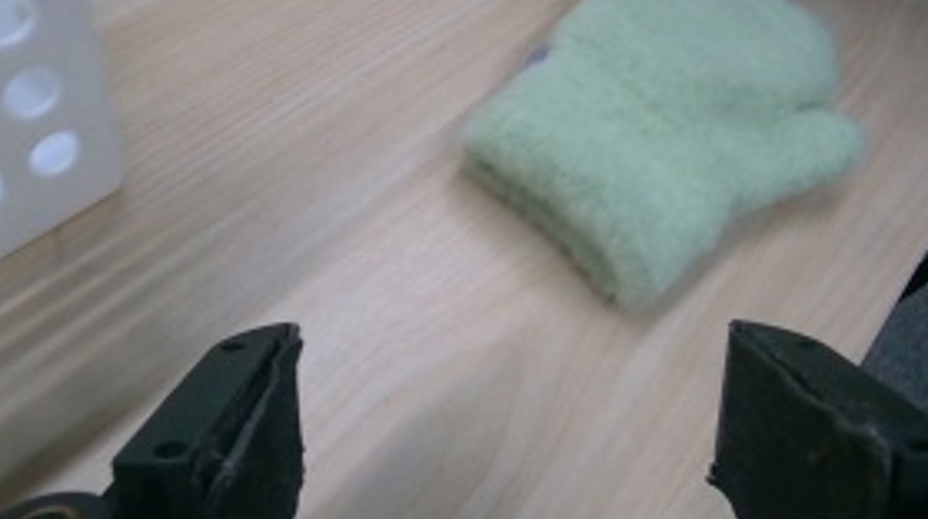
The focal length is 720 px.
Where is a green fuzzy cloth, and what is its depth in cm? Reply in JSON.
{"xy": [670, 128], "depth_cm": 16.9}
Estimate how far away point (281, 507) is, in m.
0.090
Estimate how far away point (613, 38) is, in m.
0.175
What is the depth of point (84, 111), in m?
0.127
